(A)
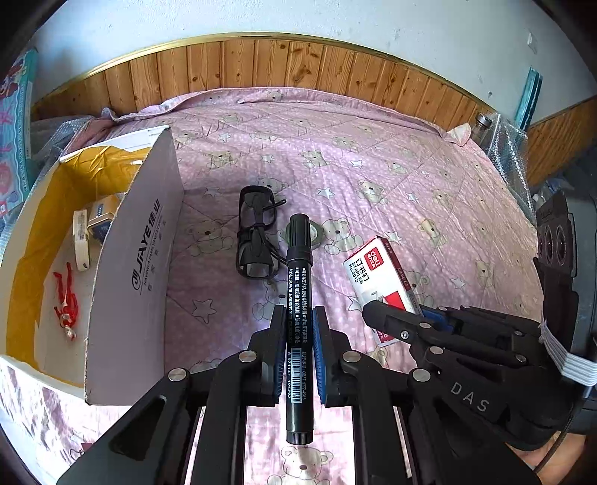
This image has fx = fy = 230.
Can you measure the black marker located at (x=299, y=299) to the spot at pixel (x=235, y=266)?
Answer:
0.164 m
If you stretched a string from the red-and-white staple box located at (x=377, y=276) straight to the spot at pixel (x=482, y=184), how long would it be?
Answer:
0.660 m
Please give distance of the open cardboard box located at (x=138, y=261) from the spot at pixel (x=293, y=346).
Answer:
0.157 m
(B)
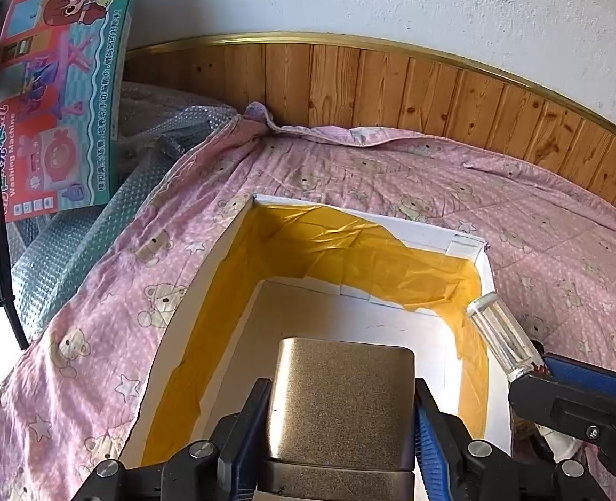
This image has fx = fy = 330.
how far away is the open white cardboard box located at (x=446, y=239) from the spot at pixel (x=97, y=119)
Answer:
0.567 m
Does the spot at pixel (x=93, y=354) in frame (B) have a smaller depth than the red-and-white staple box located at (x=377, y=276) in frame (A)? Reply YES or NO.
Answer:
NO
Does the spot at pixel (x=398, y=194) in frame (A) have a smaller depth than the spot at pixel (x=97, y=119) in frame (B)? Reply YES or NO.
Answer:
YES
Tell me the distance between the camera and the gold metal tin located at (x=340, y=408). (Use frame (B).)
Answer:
0.088 m
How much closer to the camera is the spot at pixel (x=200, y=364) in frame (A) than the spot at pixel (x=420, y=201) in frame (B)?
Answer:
0.309 m
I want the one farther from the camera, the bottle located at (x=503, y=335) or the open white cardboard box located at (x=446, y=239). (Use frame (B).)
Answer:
the open white cardboard box
